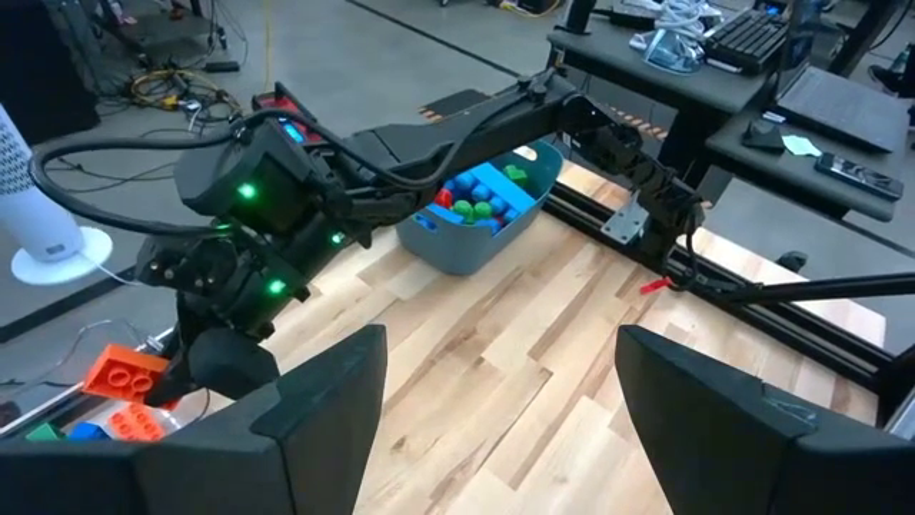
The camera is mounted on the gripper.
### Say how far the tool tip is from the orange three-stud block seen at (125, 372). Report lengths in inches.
14.3 in.

